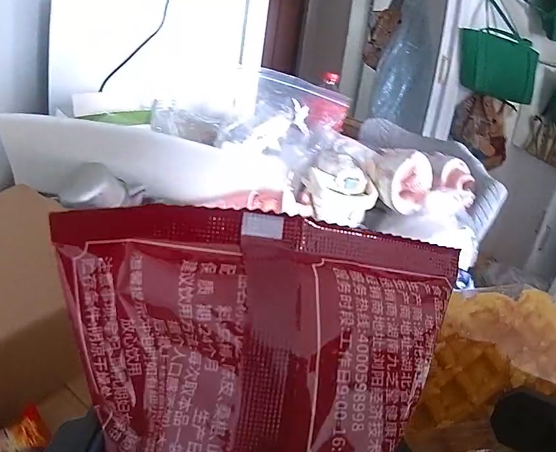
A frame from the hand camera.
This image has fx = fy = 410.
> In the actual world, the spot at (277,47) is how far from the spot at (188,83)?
314.0 centimetres
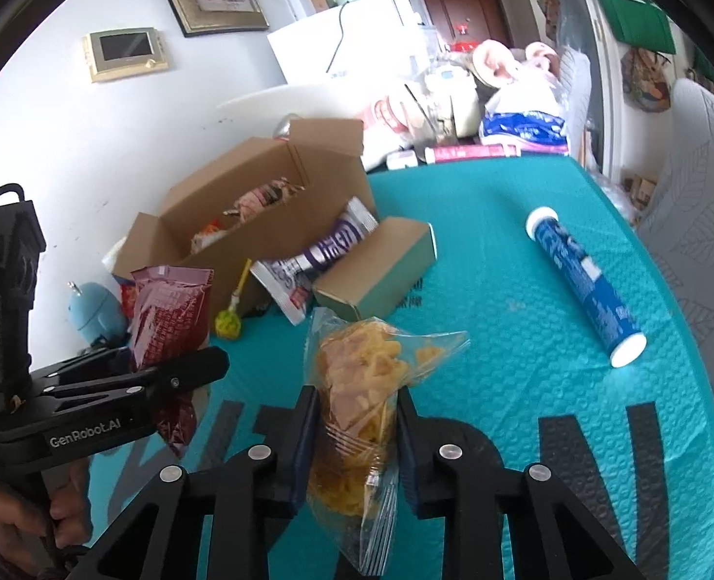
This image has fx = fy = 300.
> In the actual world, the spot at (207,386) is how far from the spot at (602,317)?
23.9 centimetres
